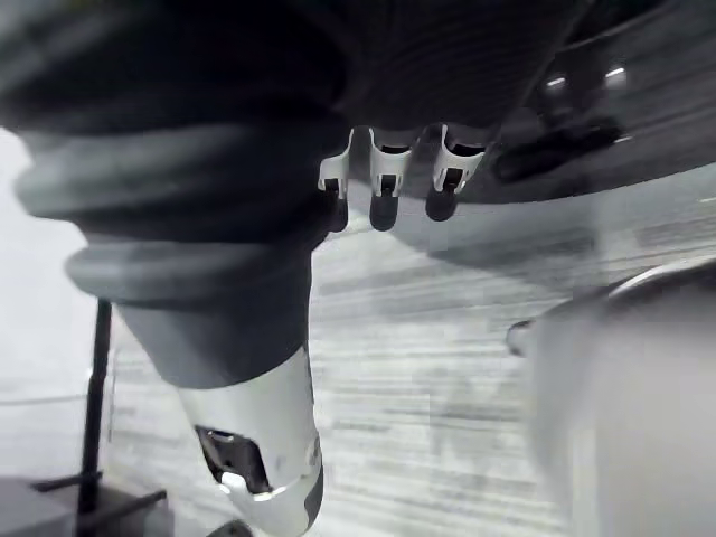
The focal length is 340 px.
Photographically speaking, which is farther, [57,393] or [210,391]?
[57,393]

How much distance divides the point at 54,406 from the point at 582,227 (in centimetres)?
150.4

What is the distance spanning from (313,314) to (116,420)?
971 millimetres

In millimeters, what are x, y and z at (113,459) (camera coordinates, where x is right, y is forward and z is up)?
(-834, 1201, -635)

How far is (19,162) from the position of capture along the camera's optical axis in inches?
43.02

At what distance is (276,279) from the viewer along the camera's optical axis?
6.2cm

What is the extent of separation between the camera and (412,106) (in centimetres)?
7.2

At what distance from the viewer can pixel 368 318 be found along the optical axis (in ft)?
2.31

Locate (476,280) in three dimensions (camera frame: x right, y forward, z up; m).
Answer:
(0.225, 0.598, 0.001)

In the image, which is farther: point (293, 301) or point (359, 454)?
point (359, 454)

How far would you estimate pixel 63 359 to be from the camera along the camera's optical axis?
1.12 meters

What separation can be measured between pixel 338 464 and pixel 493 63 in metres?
0.76

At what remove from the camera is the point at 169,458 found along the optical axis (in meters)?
1.01

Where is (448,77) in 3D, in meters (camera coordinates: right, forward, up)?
(0.019, 0.065, 0.039)

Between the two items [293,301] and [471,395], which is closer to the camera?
[293,301]

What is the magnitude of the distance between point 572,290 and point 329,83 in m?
0.58

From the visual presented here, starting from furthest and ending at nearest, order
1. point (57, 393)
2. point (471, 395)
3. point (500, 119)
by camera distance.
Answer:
1. point (57, 393)
2. point (471, 395)
3. point (500, 119)

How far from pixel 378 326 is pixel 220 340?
635 mm

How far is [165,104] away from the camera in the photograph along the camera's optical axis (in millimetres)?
42

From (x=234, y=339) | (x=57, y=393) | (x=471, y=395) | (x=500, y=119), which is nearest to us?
(x=234, y=339)

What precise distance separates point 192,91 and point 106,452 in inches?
61.16

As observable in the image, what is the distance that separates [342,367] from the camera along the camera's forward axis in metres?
0.72

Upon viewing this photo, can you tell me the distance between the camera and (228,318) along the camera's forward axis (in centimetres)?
6.1
